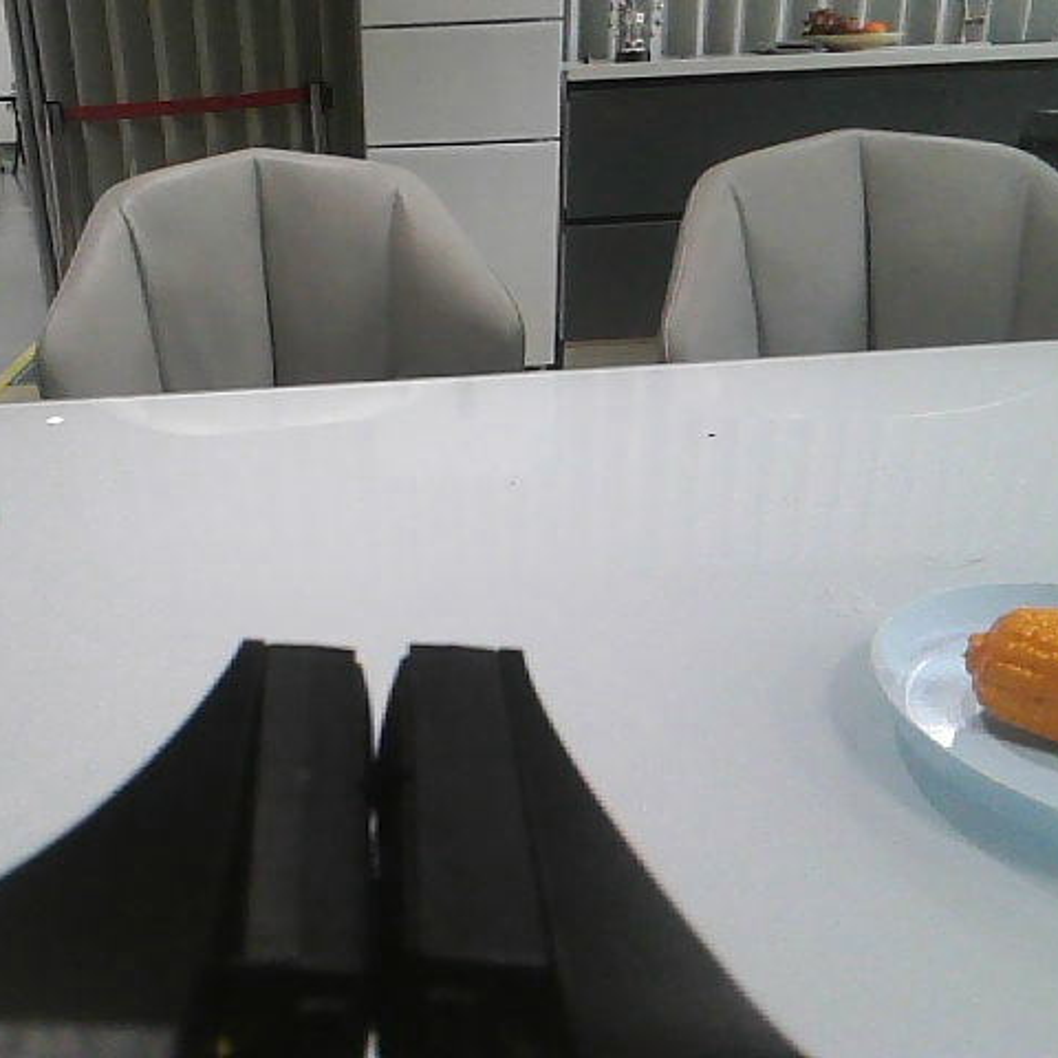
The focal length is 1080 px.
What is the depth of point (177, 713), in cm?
46.3
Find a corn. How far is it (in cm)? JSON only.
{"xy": [1039, 673], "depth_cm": 40.6}
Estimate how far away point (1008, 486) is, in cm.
65.2
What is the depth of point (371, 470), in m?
0.723
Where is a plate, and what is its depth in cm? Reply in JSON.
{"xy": [933, 686], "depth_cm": 45.5}
